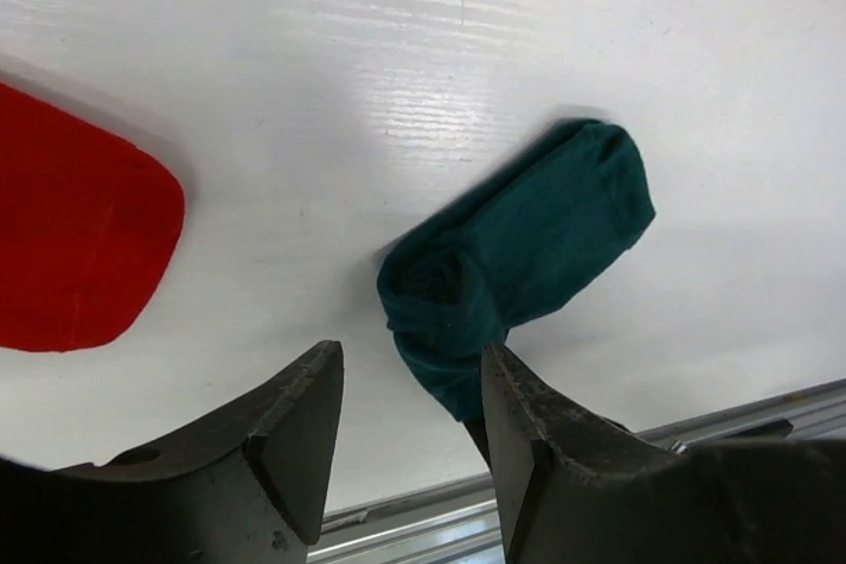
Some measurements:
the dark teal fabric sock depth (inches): 9
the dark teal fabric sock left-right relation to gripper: right
